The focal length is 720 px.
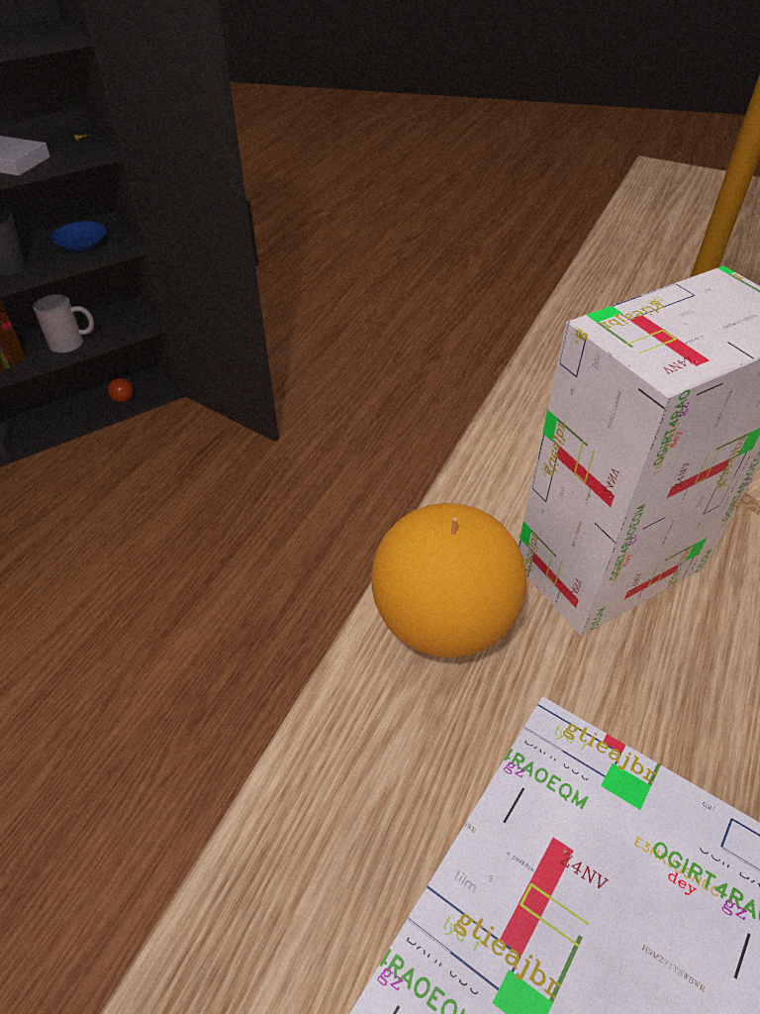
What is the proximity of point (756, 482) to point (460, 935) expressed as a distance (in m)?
0.336

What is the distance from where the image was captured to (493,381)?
180.2 centimetres

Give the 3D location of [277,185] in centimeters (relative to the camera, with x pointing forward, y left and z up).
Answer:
(258.3, 36.7, 115.2)

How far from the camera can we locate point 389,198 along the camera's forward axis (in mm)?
2510

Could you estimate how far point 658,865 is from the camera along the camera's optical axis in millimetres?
323

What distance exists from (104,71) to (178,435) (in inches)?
28.45

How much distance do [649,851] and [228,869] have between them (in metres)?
0.191

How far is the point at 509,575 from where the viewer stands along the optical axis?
35.6 centimetres

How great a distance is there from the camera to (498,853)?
327mm

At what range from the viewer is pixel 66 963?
952 mm

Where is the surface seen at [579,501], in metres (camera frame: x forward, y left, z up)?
(0.358, -0.099, 0.003)

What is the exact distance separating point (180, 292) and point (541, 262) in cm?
118.8

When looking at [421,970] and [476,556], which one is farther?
[476,556]

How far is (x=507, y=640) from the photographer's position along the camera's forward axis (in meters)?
0.404

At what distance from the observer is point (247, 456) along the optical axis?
1619 mm

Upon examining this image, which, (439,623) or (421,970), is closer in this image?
(421,970)

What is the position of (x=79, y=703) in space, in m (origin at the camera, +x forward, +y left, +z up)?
(1.207, 0.503, -0.329)

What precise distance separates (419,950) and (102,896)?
2.918 feet

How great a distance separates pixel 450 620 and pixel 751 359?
6.83 inches

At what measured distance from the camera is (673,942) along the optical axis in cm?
30.3
